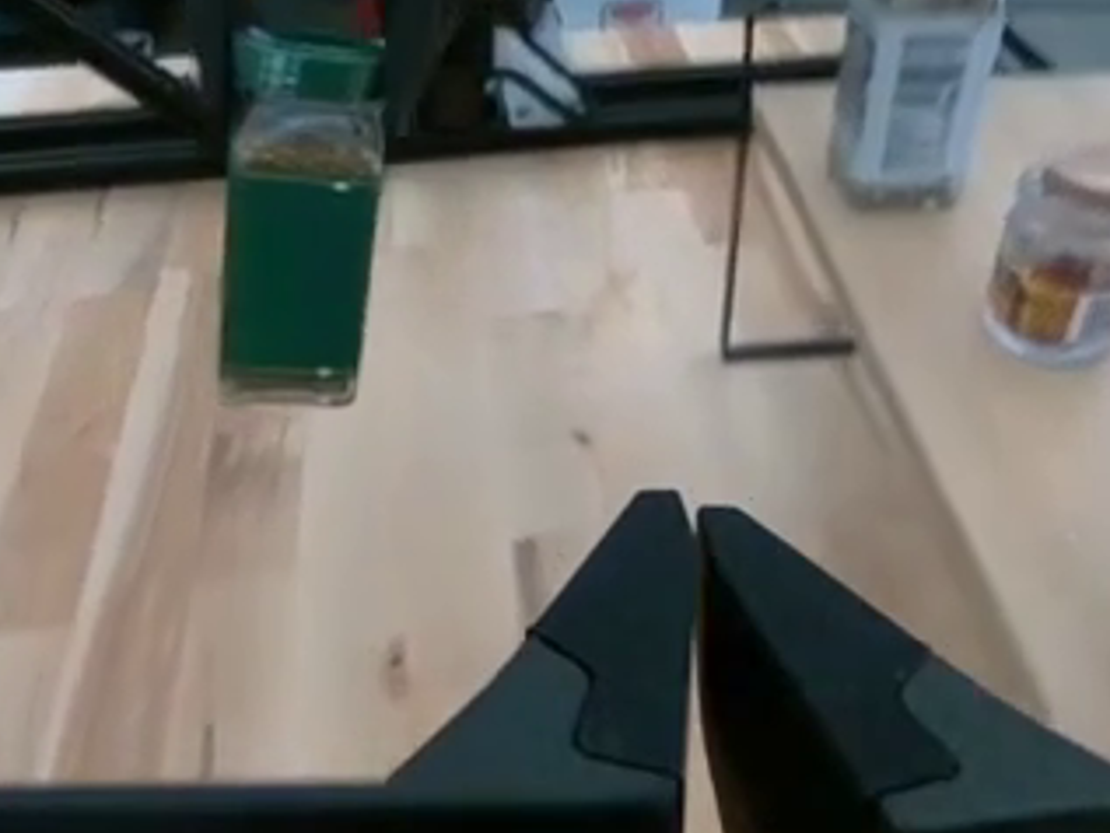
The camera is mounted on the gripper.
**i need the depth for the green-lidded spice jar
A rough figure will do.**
About 32 centimetres.

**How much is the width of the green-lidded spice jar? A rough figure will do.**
About 4 centimetres.

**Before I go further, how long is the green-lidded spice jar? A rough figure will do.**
About 10 centimetres.

